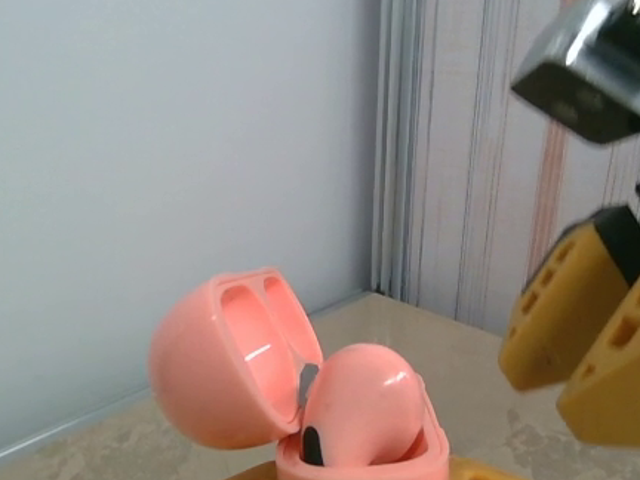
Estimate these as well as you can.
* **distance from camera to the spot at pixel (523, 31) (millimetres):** 738
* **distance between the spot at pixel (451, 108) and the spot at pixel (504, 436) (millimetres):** 470
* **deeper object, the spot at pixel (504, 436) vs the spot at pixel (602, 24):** spot at pixel (504, 436)
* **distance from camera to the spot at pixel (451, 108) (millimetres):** 830
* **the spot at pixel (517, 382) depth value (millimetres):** 206
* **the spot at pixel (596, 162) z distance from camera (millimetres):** 705
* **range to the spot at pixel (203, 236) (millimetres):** 769
